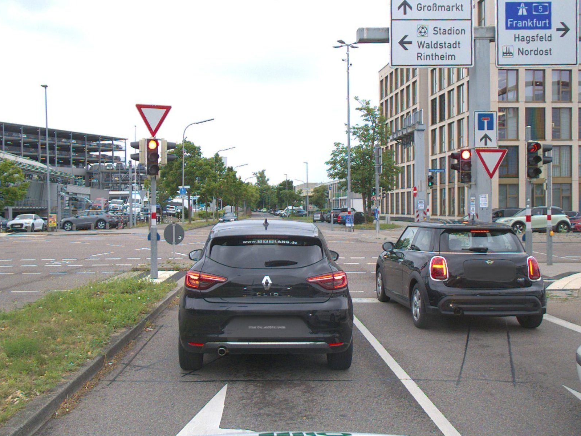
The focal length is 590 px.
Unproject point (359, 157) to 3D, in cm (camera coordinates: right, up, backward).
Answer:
(667, 559, -5681)

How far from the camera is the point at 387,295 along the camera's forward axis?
10365 mm

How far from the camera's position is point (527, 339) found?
7260mm

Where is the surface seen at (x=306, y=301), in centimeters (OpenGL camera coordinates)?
(14, -72, -534)

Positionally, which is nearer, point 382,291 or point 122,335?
point 122,335

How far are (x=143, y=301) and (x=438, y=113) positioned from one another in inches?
2600

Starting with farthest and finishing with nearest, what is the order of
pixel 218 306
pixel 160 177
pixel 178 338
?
pixel 160 177, pixel 178 338, pixel 218 306

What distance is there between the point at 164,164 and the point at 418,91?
125 ft

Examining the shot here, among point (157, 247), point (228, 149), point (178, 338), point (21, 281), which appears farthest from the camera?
point (228, 149)

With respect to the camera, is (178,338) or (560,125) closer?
(178,338)

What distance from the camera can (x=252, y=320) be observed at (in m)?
5.31

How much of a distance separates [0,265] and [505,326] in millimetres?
15464

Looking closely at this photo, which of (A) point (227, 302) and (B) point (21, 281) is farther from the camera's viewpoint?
(B) point (21, 281)

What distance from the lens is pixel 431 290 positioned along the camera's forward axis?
310 inches

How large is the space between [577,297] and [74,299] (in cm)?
879

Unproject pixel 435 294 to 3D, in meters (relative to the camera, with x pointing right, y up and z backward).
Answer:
(1.92, -0.97, -7.84)

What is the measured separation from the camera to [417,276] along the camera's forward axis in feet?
25.9

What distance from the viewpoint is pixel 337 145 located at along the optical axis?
59646mm

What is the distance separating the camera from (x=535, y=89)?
57.7m

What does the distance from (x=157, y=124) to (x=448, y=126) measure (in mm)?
58848

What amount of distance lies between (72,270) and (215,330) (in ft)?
41.1

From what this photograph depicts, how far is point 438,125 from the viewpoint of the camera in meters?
70.5

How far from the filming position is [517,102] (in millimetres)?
57275
